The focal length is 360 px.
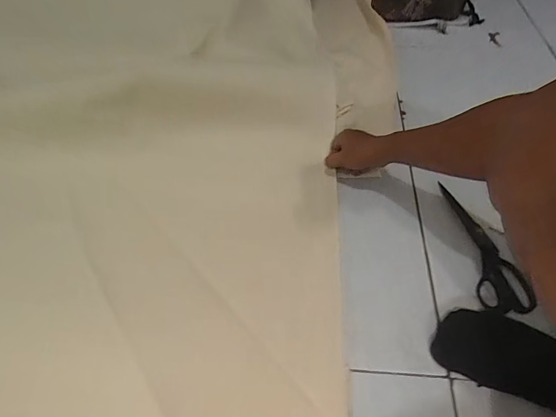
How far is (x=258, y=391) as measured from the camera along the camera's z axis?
464 mm

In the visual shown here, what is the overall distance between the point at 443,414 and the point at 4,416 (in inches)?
20.91

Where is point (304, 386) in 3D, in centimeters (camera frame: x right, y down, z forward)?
(3.5, 23.1, 46.9)

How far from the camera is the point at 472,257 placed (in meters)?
0.570

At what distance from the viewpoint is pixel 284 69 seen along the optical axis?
2.379 feet

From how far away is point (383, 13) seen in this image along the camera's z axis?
1.030m

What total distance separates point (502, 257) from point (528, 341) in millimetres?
151

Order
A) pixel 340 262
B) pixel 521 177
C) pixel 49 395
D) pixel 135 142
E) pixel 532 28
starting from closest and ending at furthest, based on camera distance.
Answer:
pixel 521 177, pixel 49 395, pixel 340 262, pixel 135 142, pixel 532 28

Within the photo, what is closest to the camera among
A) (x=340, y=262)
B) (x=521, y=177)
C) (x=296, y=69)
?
(x=521, y=177)

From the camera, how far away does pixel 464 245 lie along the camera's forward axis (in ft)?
1.907

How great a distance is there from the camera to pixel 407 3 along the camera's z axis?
0.983 meters

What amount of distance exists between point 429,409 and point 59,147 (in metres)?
0.730

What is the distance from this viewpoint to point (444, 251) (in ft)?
1.912

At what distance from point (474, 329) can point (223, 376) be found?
33.5 cm

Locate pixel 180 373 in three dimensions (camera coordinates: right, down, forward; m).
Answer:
(-0.126, 0.214, 0.469)

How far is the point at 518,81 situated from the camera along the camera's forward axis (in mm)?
1403

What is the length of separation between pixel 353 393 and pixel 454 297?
0.210 m

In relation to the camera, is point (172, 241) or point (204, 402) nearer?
point (204, 402)

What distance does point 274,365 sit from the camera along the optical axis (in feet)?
1.584

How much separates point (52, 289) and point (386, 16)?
1.041 m

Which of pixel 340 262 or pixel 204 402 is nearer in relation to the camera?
pixel 204 402

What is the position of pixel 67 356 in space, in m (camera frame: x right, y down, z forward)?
(-0.273, 0.191, 0.470)

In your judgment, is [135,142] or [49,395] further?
[135,142]
